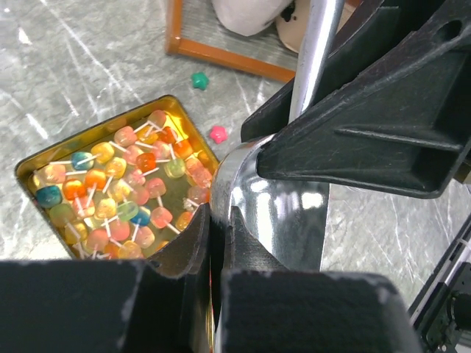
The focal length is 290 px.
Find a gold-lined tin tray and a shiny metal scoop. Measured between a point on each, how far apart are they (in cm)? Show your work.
Gold-lined tin tray: pixel (90, 217), depth ≈ 29.6 cm
Shiny metal scoop: pixel (283, 212), depth ≈ 16.3 cm
Gap in the image plane ≈ 17.8 cm
Depth gap = 29.6 - 16.3 = 13.3 cm
Total distance = √(gap in the image plane² + depth gap²) = √(17.8² + 13.3²) = 22.2 cm
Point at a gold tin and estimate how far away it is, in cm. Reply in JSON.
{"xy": [101, 132], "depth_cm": 30.2}
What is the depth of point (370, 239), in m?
0.476
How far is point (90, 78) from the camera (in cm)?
33.0
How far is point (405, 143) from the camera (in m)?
0.115
